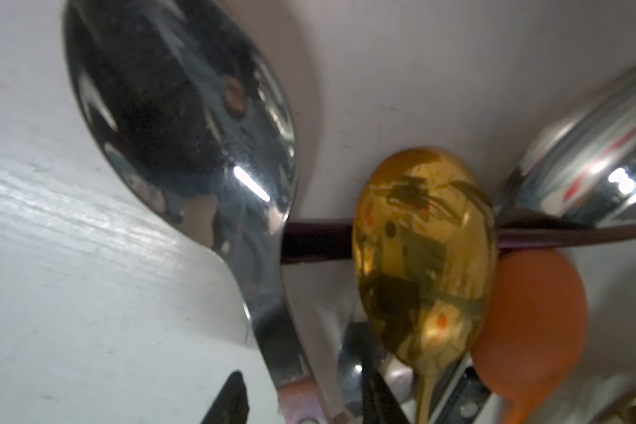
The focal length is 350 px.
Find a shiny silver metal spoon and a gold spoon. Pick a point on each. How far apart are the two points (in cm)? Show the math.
Shiny silver metal spoon: pixel (182, 106), depth: about 6.9 cm
Gold spoon: pixel (424, 249), depth: about 8.3 cm
Difference in the image plane: about 6.1 cm
Depth difference = 8.3 - 6.9 = 1.4 cm
Straight-line distance = sqrt(difference in the image plane^2 + depth difference^2) = sqrt(6.1^2 + 1.4^2) = 6.3 cm
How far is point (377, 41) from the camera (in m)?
0.079
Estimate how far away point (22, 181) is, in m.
0.080
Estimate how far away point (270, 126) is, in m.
0.073
